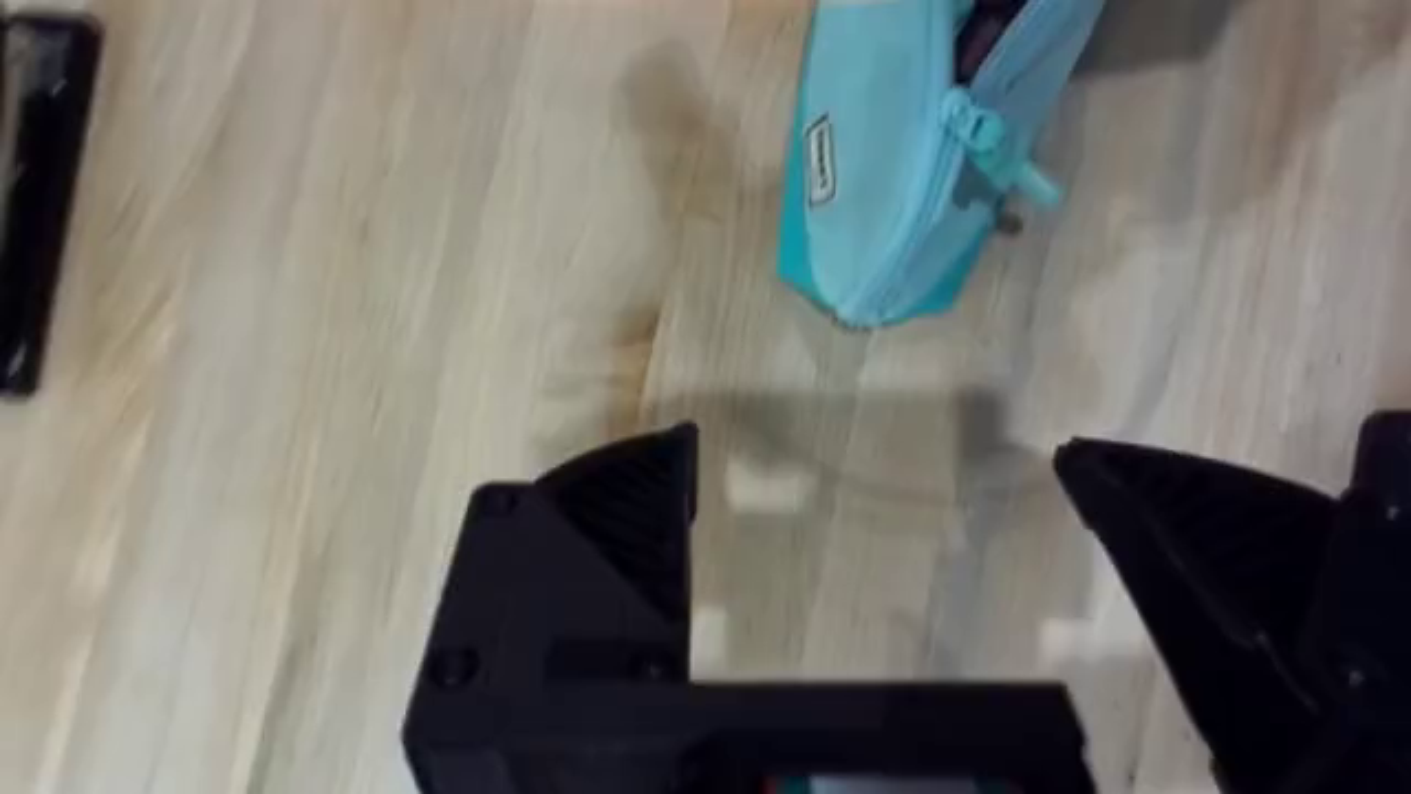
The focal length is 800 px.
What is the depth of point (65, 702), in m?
0.377
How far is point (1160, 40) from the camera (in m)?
0.344
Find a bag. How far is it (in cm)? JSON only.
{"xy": [913, 133], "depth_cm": 26.6}
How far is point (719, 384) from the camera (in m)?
0.355
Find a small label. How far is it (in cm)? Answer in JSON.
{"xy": [821, 131], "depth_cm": 31.5}
